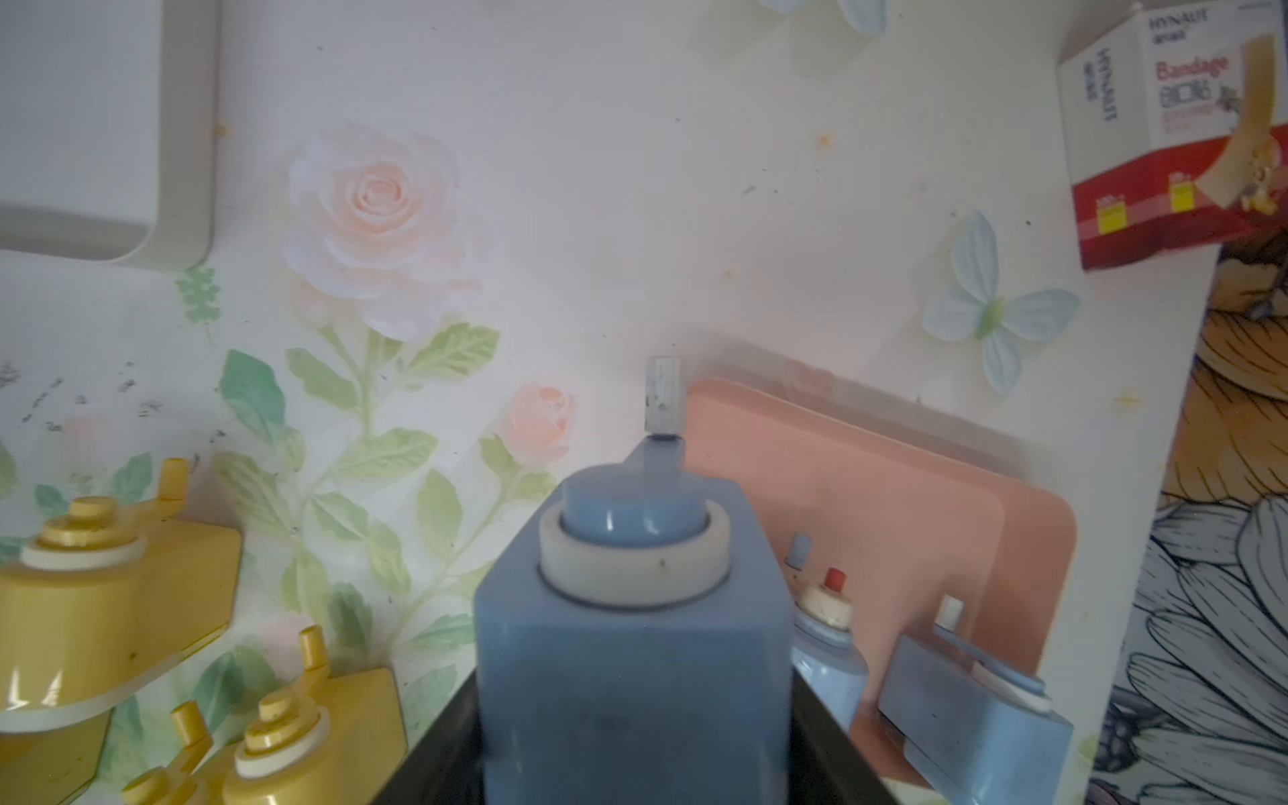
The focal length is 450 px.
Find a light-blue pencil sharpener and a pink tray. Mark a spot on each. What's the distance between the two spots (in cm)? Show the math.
Light-blue pencil sharpener: pixel (986, 739), depth: about 24.0 cm
Pink tray: pixel (928, 526), depth: about 31.1 cm
Offset in the image plane: about 9.1 cm
Depth offset = 31.1 - 24.0 = 7.1 cm
Straight-line distance = sqrt(offset in the image plane^2 + depth offset^2) = sqrt(9.1^2 + 7.1^2) = 11.5 cm
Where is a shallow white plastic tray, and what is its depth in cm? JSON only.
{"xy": [104, 68], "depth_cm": 24.1}
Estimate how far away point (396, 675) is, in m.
0.275
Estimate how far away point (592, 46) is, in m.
0.270
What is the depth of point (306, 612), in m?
0.267
